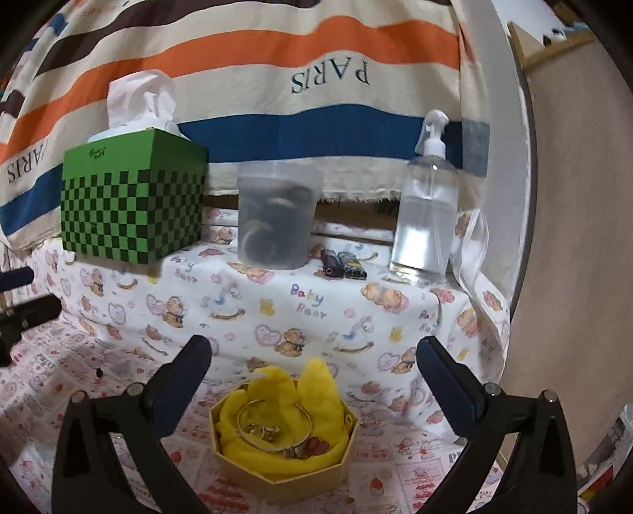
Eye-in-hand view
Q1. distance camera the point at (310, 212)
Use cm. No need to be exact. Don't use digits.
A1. Twenty-five centimetres

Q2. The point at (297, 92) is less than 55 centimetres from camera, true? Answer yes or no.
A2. Yes

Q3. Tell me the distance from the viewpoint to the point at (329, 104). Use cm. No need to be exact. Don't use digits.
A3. Twenty-four centimetres

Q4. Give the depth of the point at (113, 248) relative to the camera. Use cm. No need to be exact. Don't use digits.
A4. Nineteen centimetres

